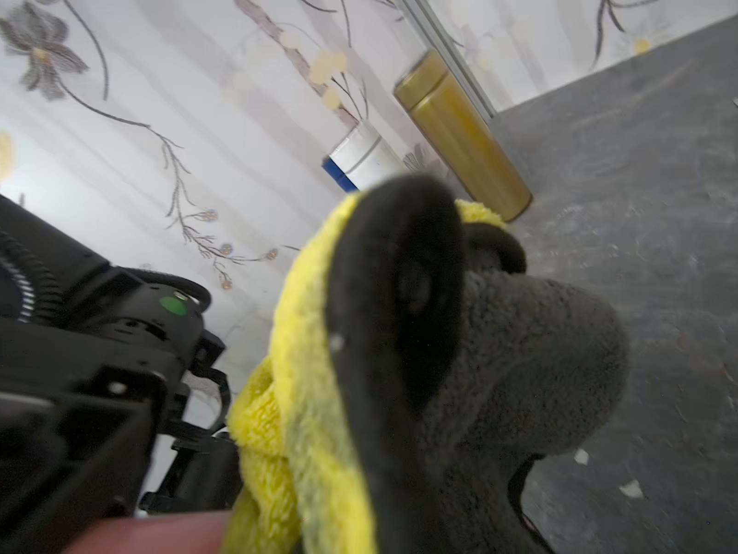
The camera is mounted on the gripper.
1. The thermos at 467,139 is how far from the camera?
357 mm
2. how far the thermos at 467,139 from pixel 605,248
177 mm
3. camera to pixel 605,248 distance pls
288 mm
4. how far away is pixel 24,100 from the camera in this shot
468 mm
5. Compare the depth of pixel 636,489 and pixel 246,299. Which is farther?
Pixel 246,299
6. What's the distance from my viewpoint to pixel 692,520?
162 mm
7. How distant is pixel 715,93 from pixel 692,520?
358 mm
